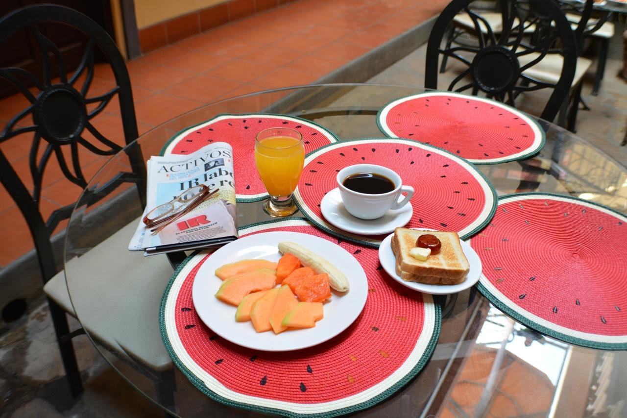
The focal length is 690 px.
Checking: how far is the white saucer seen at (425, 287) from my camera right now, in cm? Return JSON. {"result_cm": 100.3}
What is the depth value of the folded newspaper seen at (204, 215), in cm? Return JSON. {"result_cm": 112.4}
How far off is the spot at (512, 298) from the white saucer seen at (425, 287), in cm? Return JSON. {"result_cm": 13.4}
